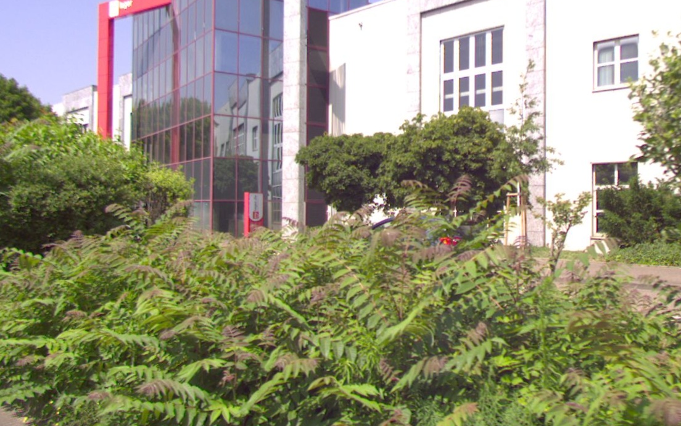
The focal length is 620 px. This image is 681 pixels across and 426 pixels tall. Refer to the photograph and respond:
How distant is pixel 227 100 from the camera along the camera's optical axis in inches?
1361

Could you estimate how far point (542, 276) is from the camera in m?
13.5

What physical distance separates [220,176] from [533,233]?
3210 cm

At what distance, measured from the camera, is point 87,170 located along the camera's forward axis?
771 centimetres

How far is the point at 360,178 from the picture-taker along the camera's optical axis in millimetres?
25979

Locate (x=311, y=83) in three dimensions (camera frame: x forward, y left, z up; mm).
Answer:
(37203, 1666, 7513)

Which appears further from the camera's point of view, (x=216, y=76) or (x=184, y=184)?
(x=216, y=76)

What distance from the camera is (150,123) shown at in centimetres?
4472

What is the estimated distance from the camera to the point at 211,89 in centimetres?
3412

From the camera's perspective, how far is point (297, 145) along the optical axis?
3390 centimetres

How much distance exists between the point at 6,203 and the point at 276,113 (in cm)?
2924

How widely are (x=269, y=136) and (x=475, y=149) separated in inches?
678

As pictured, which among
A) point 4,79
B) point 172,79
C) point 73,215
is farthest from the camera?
point 4,79

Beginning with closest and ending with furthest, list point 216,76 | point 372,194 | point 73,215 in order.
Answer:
point 73,215, point 372,194, point 216,76

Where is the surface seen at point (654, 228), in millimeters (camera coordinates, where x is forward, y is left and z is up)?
(16607, -8958, -428)

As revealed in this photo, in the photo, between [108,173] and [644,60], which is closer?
[108,173]

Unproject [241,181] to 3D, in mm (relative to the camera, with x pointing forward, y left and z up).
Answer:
(35159, 5379, 1700)

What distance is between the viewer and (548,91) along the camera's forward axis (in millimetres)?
26034

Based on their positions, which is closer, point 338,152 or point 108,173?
point 108,173

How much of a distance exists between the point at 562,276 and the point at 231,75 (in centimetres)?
2530

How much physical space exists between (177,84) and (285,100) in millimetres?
8591

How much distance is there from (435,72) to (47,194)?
25947 mm

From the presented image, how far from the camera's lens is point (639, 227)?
16.4 meters
